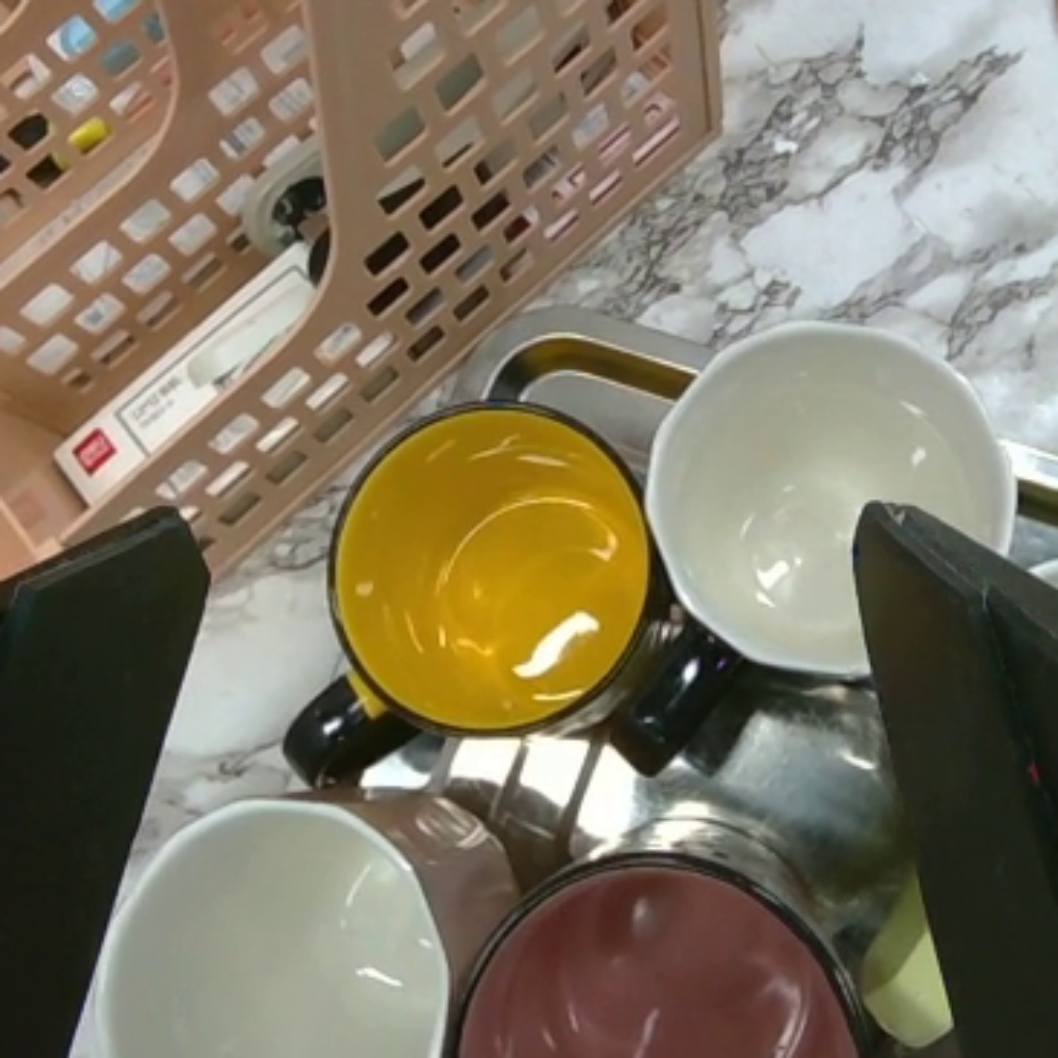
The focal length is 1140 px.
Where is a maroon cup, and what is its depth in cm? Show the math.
Position in the image: (657, 1001)
Opposite edges: (478, 959), (836, 959)
Size in the image = 836 - 478 = 358 px
True size ≈ 7.4 cm
Distance from the camera = focal length * true size / size in the image = 1140 * 7.4 / 358 = 23.6 cm
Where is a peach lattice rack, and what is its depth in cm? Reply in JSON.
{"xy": [226, 59], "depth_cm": 34.0}
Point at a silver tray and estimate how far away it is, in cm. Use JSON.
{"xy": [588, 354], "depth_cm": 39.5}
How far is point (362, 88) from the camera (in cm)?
26.5
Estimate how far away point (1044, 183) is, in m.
0.40
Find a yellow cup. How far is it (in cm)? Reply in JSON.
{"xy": [489, 605], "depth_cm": 36.7}
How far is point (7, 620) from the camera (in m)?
0.10
